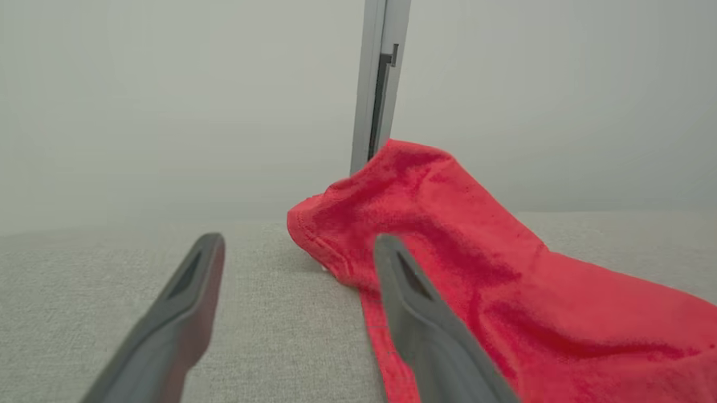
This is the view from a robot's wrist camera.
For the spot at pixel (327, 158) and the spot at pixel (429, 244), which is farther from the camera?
The spot at pixel (327, 158) is further.
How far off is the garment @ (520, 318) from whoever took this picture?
I'd say 251 millimetres.
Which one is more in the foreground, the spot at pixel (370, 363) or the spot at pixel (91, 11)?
The spot at pixel (370, 363).
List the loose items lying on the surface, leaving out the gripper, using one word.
Cloth
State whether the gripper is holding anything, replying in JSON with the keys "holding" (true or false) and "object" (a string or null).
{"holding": false, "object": null}
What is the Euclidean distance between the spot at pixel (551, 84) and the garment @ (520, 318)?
I'd say 572 millimetres.
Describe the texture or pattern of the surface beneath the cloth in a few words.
Fine, speckled grey weave
